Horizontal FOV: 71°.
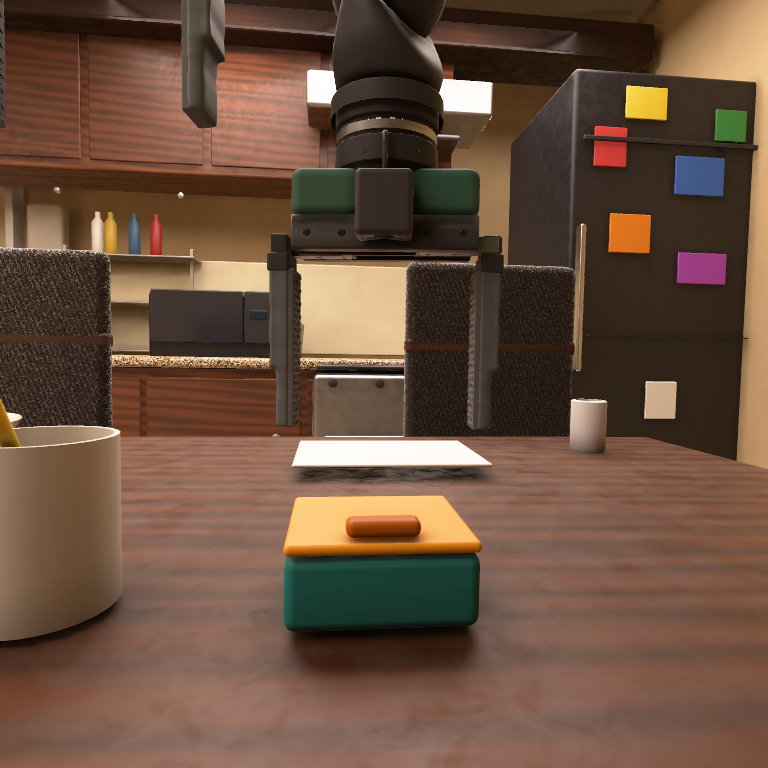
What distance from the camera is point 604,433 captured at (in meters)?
1.043

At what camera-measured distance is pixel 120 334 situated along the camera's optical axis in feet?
10.352

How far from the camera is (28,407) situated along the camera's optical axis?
4.243 ft

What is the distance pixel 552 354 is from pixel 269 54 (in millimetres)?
2446

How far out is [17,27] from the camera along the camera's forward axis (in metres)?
2.697

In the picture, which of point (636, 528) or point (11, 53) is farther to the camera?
point (11, 53)

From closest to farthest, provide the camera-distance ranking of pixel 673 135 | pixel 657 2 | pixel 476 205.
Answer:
pixel 476 205 < pixel 673 135 < pixel 657 2

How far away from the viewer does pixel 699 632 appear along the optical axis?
1.192ft

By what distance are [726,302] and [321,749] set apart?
261.1 cm

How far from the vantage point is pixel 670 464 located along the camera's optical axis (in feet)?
3.095

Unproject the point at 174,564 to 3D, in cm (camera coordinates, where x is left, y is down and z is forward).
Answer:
(18.3, 15.7, 46.5)

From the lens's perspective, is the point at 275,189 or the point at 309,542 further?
the point at 275,189

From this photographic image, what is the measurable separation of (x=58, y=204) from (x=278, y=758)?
4047 millimetres

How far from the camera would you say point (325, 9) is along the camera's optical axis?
271.5 cm

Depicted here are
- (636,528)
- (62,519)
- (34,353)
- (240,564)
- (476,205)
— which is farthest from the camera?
(34,353)

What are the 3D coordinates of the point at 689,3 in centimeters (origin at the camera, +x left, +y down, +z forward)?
(-155.0, -193.0, 270.2)

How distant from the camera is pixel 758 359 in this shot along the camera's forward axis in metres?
2.243

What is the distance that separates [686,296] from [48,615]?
2.525 m

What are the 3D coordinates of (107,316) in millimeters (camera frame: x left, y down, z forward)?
(682, -166, 1313)

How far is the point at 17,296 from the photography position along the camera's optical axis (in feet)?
4.188

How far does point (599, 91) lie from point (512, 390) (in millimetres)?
1558

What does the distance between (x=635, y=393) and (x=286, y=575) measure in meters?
2.264

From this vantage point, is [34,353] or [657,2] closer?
[34,353]
